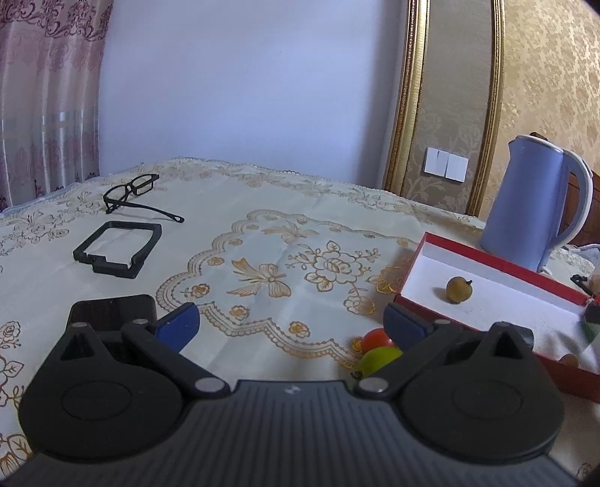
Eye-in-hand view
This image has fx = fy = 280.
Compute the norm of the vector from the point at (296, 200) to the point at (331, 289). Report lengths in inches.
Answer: around 10.8 inches
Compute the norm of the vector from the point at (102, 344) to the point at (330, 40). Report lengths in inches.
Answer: around 41.7 inches
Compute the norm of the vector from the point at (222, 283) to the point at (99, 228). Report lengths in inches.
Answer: around 8.0 inches
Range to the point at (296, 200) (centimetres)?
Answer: around 52.0 centimetres
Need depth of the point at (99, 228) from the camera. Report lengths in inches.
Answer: around 12.1 inches
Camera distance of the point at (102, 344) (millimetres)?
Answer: around 69 millimetres
